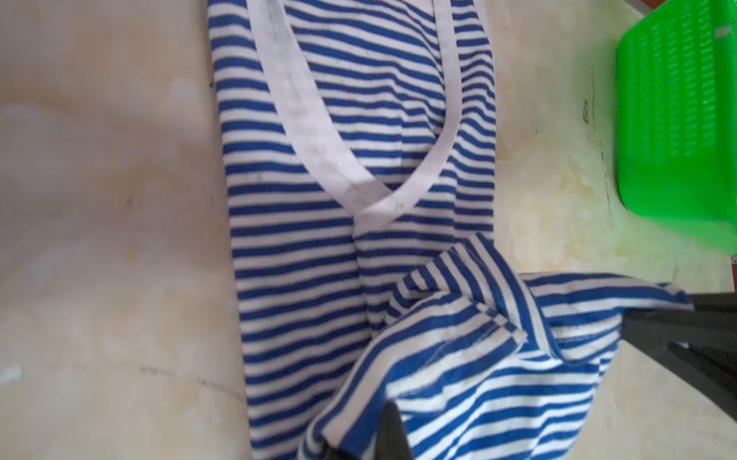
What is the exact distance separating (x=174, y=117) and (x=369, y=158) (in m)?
0.10

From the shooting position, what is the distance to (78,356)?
13.7 centimetres

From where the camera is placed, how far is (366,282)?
18.9cm

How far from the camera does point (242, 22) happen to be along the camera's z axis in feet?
0.56

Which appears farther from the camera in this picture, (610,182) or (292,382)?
(610,182)

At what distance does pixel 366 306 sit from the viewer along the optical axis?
0.625 feet

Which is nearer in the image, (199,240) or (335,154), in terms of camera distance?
(199,240)

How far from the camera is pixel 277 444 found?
16.7 cm

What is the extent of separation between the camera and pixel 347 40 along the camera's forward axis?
206 mm

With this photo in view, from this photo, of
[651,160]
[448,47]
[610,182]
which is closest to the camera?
[448,47]

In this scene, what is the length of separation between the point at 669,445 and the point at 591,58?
400mm

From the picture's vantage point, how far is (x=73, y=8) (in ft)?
0.47

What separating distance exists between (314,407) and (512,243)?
18.6 centimetres

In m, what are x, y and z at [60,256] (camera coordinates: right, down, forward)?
(-0.121, 0.010, 0.136)

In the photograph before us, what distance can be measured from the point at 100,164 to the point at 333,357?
133 mm

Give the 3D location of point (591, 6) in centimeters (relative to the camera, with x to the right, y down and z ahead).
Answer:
(23.5, -22.1, 36.7)

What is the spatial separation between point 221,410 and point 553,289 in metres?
0.16

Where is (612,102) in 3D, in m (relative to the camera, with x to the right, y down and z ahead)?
(0.262, -0.128, 0.375)

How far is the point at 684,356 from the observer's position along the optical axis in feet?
0.48

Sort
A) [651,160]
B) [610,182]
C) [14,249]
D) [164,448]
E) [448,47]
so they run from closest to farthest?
[14,249], [164,448], [448,47], [651,160], [610,182]

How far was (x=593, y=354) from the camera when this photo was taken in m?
0.16

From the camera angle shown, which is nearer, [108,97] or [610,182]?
[108,97]

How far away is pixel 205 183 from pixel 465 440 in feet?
0.53
